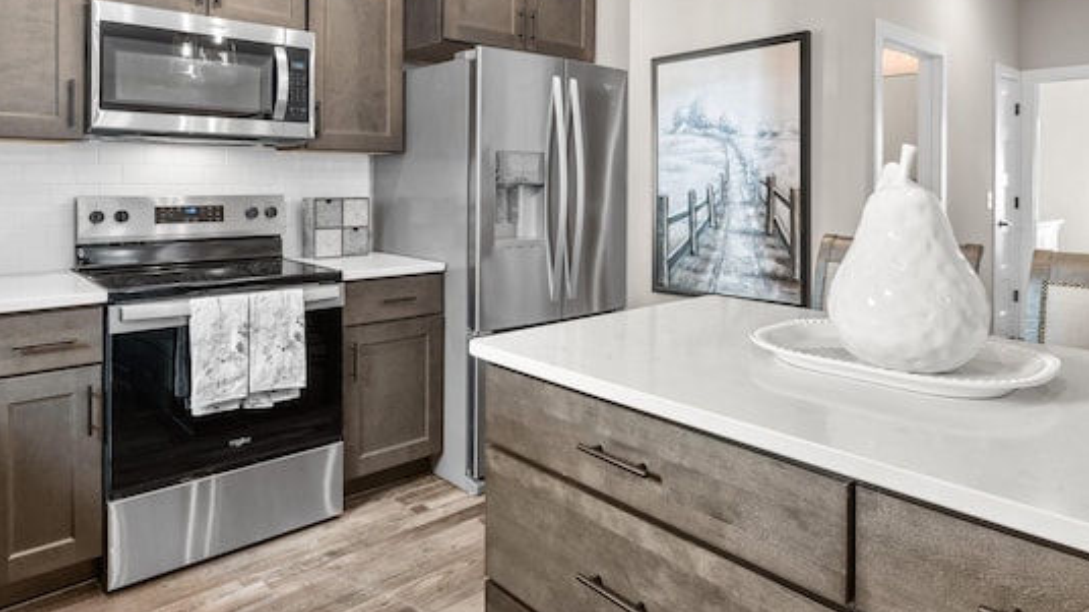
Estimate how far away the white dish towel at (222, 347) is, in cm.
234.0
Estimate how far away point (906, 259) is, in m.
1.08
